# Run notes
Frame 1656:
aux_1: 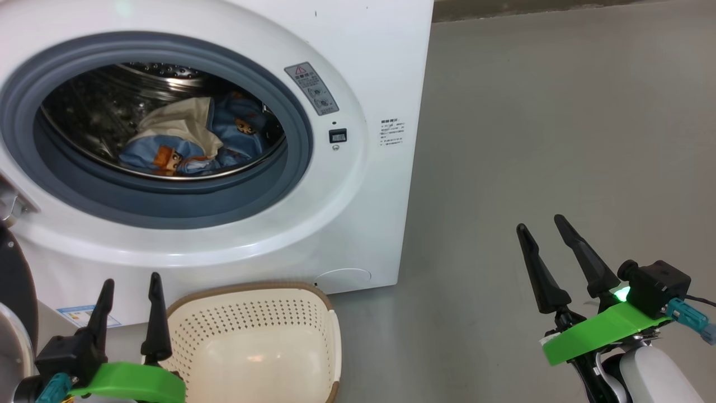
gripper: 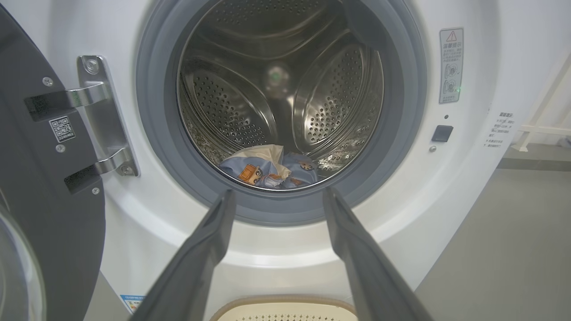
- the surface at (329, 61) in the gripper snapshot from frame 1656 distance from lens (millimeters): 503
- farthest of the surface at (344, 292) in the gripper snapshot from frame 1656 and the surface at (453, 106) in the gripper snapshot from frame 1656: surface at (344, 292) in the gripper snapshot from frame 1656
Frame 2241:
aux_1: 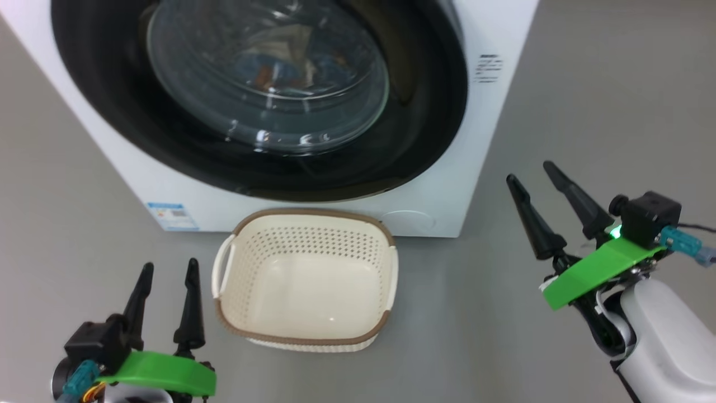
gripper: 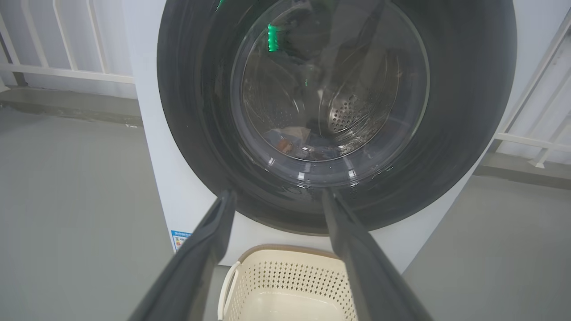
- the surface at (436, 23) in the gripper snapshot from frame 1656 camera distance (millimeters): 201
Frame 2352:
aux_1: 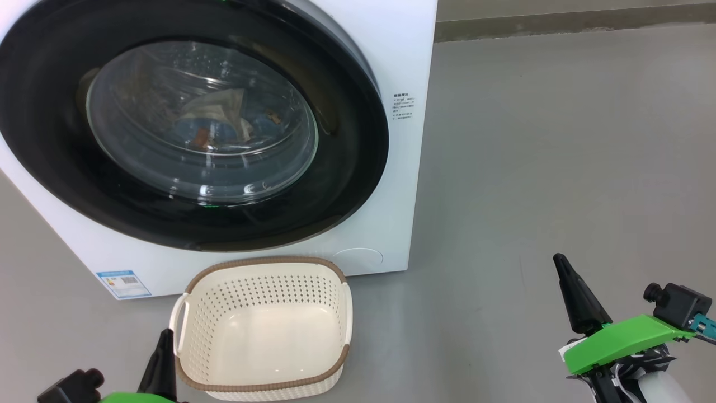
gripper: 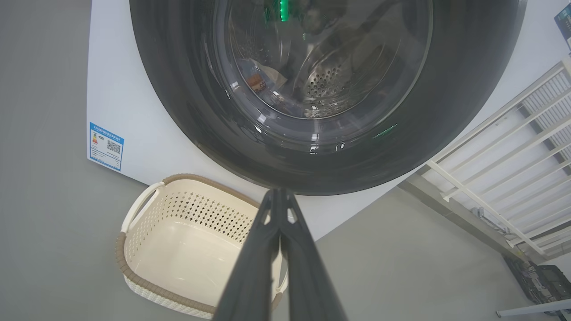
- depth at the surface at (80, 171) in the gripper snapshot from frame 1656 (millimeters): 203
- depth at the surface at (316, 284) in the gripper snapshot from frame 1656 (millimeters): 382
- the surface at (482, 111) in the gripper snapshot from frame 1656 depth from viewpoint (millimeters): 240
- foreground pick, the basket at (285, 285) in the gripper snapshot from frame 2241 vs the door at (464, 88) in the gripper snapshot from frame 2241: door
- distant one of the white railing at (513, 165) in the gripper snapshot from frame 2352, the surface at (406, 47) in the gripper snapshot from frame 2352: white railing at (513, 165) in the gripper snapshot from frame 2352
